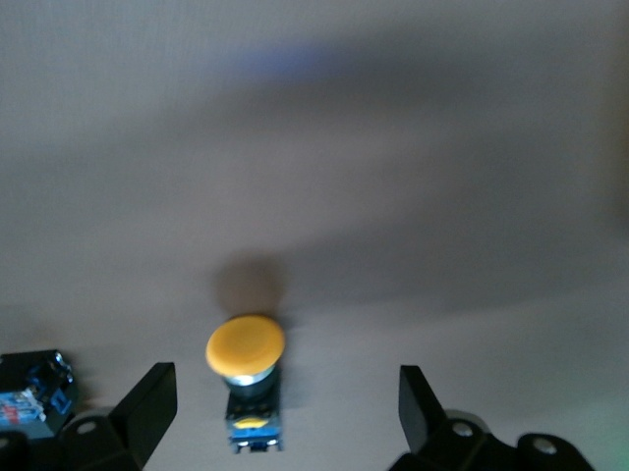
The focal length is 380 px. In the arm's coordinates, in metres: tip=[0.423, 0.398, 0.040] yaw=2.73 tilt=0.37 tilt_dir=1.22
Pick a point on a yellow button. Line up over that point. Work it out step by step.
Yellow button: pixel (246, 345)
Spot straight below the gripper: (293, 311)
Offset right in the image ~ -0.023 m
Offset up in the image ~ -0.004 m
Image right, in the arm's axes = (cos(yaw), sin(yaw)) = (cos(2.73), sin(2.73)) = (-0.916, 0.400)
Image up, in the arm's axes = (-sin(yaw), cos(yaw)) = (-0.400, -0.916)
Move = offset right * image right + offset up * image up = -0.023 * (-0.916, 0.400) + (-0.004) * (-0.400, -0.916) = (0.023, -0.006) m
New position = tip + move = (0.423, 0.398) + (0.023, -0.006) = (0.446, 0.392) m
Length of the move = sqrt(0.023**2 + (-0.006)**2) = 0.024 m
Lined up already (within 0.02 m)? 0.024 >= 0.02, so no
